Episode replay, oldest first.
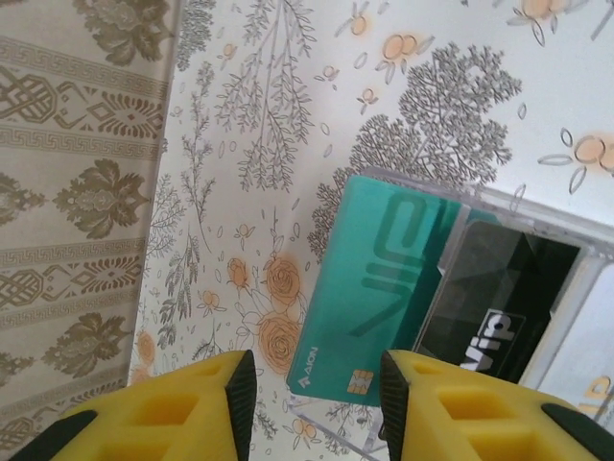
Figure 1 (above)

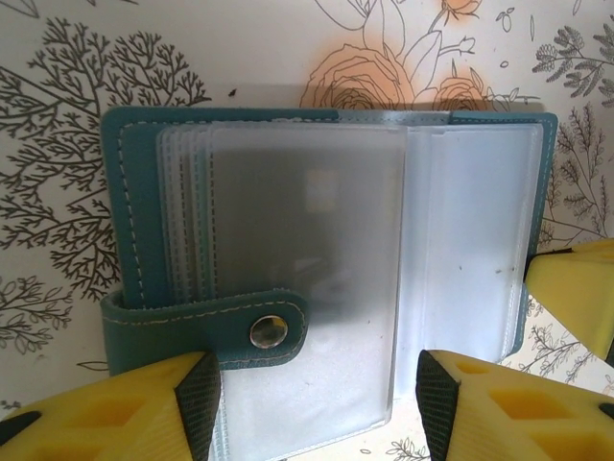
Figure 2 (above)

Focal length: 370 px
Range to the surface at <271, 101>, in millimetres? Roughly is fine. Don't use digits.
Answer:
ninety-seven millimetres
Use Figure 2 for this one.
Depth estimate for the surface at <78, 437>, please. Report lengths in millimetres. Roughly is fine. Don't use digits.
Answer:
fifty-eight millimetres
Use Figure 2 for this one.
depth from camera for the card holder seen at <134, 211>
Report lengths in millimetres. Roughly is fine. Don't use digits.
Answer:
seventy-nine millimetres
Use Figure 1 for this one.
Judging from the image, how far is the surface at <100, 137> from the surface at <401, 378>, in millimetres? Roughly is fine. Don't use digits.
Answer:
two hundred ninety-eight millimetres
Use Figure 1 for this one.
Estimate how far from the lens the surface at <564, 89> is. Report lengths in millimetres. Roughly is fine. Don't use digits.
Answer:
one hundred forty-three millimetres
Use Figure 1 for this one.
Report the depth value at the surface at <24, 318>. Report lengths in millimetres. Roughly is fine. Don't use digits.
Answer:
two hundred ninety-three millimetres
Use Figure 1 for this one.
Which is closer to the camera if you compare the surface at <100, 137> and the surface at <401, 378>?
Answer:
the surface at <401, 378>
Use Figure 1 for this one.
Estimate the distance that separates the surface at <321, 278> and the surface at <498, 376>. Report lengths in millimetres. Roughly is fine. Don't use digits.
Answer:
sixty-nine millimetres
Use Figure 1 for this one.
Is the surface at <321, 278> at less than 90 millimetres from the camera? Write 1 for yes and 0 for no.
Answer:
0
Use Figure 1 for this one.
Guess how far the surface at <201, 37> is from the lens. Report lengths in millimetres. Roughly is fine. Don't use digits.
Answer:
two hundred fifty-nine millimetres
